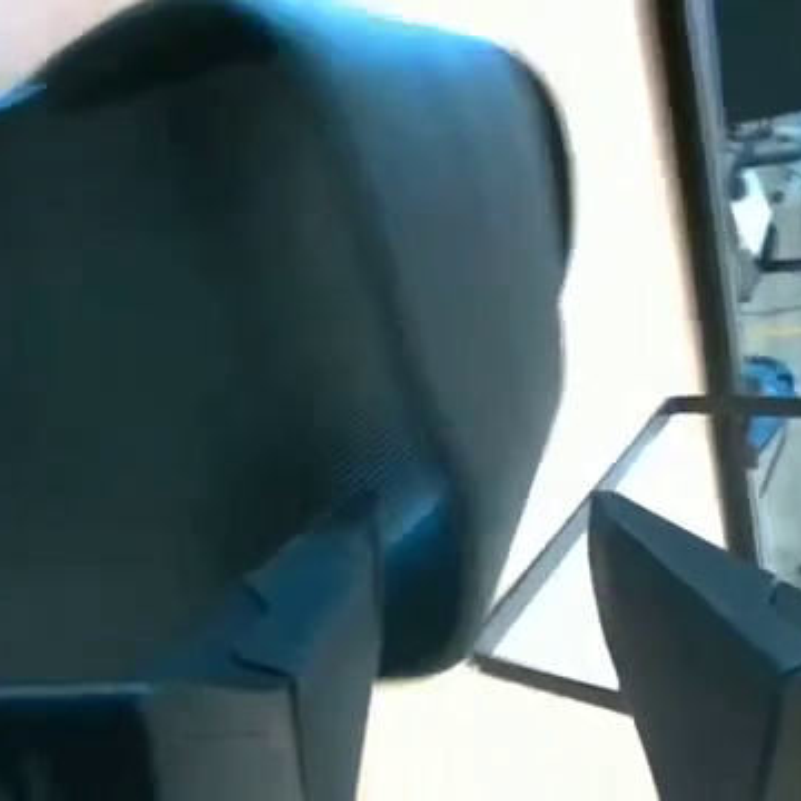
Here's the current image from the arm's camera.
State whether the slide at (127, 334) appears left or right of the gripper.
Left!
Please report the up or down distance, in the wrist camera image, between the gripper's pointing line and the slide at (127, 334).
The slide at (127, 334) is 2.6 centimeters up.
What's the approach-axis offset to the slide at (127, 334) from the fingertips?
1.2 centimeters.
